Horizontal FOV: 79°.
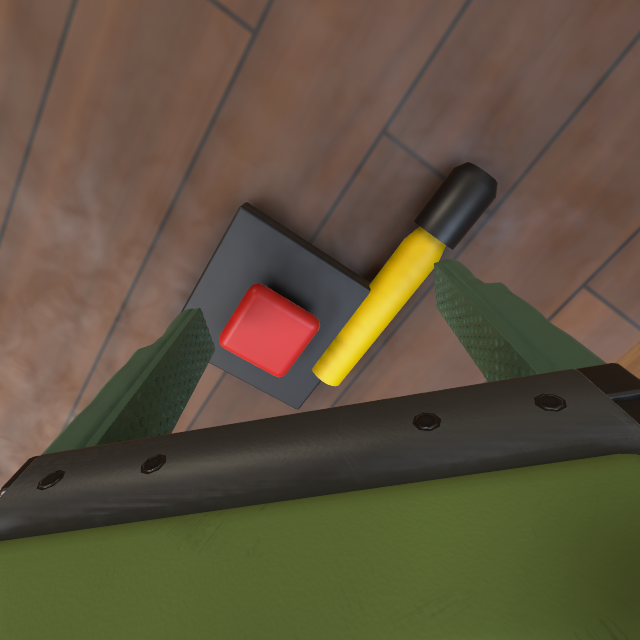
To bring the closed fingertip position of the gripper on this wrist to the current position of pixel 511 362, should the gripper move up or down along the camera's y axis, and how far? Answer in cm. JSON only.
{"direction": "down", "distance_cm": 1.7}

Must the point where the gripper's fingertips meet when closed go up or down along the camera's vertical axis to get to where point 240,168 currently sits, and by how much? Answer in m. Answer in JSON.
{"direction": "up", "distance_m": 0.080}

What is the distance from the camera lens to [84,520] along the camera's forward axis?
0.063m

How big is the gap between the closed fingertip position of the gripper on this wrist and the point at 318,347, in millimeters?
65

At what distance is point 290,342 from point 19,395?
0.220m

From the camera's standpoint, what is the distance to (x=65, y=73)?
201 mm

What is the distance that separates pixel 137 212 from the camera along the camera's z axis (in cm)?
23.0

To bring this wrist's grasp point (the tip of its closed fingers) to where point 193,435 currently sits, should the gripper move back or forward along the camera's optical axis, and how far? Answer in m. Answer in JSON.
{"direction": "back", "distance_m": 0.109}

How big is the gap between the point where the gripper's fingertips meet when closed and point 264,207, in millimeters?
81

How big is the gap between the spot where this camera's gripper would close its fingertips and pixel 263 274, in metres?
0.056

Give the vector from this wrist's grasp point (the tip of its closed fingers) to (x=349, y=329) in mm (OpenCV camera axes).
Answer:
(19, 11, 51)

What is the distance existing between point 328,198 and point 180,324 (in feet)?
0.372

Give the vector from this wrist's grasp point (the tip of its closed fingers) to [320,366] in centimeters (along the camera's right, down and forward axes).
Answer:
(0.1, 3.5, 6.2)

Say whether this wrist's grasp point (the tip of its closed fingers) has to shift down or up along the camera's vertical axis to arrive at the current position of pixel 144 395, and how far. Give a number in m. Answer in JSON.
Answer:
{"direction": "down", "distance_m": 0.030}

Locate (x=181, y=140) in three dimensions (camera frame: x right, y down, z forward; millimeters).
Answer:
(-77, -99, 213)

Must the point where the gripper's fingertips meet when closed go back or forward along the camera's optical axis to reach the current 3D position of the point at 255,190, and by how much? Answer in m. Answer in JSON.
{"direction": "forward", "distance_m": 0.038}

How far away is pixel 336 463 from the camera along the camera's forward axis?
2.46 inches

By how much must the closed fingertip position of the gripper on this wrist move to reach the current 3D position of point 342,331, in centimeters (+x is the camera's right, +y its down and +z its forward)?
(1.4, 1.3, 5.4)

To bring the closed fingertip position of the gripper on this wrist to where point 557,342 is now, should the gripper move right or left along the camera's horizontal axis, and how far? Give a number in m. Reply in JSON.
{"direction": "right", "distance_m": 0.061}

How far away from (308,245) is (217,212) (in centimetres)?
5.8
